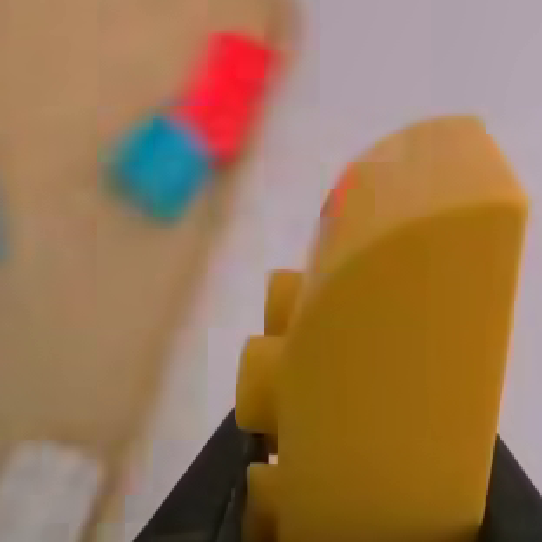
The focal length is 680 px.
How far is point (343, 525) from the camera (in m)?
0.065
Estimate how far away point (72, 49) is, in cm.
31.8
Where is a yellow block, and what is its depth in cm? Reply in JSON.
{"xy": [372, 379], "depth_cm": 6.3}
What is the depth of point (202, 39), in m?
0.338
